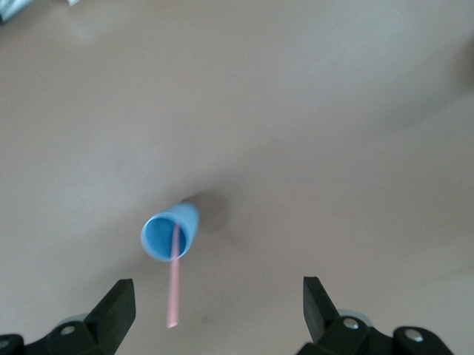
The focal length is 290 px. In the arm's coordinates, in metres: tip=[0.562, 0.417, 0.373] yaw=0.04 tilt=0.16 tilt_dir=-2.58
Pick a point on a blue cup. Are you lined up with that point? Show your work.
Blue cup: pixel (157, 232)
Where the gripper would land: (259, 171)
Offset right in the picture ≈ -0.170 m
Offset up in the picture ≈ -0.093 m
Picture right, in the arm's axes = (cos(yaw), sin(yaw)) = (cos(0.04), sin(0.04)) = (0.999, 0.040)
Picture up, in the arm's axes = (-sin(yaw), cos(yaw)) = (-0.040, 0.999)
Move = offset right × picture right + offset up × picture up = -0.170 × (0.999, 0.040) + (-0.093) × (-0.040, 0.999) = (-0.166, -0.100) m
Goal = tip + move = (0.562, 0.417) + (-0.166, -0.100) = (0.396, 0.317) m
Length of the move = √((-0.166)² + (-0.100)²) = 0.194 m
Lined up (within 0.02 m)? 0.194 ≥ 0.02, so no
